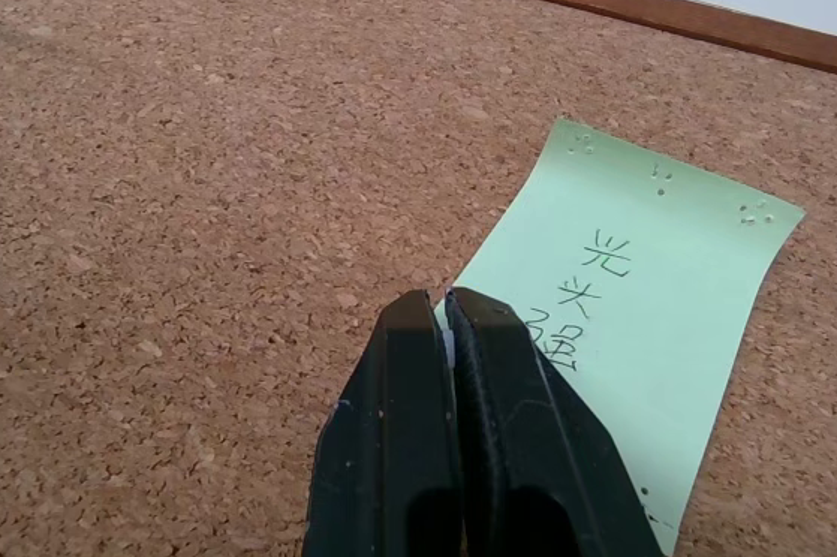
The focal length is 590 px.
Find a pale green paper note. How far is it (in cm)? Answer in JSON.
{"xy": [653, 247], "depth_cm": 12.1}
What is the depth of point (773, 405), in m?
0.102
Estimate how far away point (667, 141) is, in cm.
14.4
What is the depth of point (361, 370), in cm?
7.9
